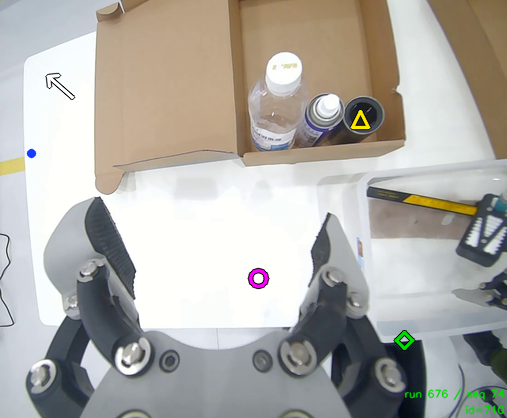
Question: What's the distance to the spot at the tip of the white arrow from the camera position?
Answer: It's 389 millimeters away.

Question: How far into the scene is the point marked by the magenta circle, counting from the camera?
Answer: 369 millimeters, roughly.

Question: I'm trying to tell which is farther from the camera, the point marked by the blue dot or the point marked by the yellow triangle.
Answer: The point marked by the blue dot.

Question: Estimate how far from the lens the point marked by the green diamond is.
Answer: It's roughly 343 millimeters from the lens.

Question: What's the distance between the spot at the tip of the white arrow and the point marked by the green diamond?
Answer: Roughly 820 millimeters.

